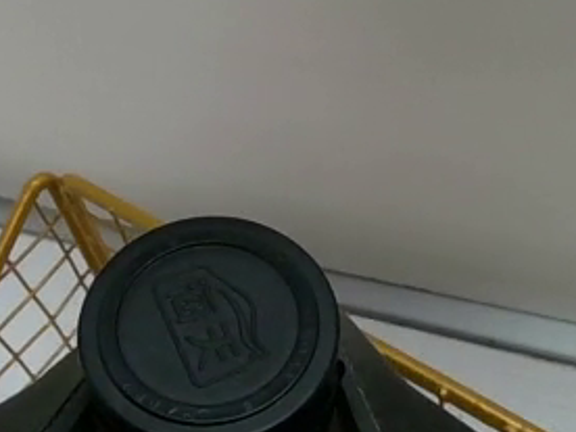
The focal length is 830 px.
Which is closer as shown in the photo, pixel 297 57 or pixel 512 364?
pixel 297 57

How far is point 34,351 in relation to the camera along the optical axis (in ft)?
1.415

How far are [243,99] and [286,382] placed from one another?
289mm

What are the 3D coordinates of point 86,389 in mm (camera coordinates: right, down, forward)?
(-25, 22, 103)

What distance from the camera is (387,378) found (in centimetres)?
10.9

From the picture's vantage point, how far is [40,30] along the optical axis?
1.250 feet

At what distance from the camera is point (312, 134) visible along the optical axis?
37.9 cm

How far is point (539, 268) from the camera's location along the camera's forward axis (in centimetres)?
40.3

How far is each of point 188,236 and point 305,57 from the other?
24.5cm

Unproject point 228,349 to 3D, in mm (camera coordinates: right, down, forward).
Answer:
(-7, 16, 98)

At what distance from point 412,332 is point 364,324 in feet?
0.082

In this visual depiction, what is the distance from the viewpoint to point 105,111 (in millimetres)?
416

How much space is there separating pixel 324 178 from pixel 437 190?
5.5 cm

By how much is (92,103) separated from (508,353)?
0.241 meters

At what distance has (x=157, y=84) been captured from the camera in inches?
15.21

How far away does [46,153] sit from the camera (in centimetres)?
46.3

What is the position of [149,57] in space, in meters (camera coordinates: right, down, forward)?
(-0.063, -0.072, 0.373)

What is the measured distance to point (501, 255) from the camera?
15.93 inches

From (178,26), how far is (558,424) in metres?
0.249
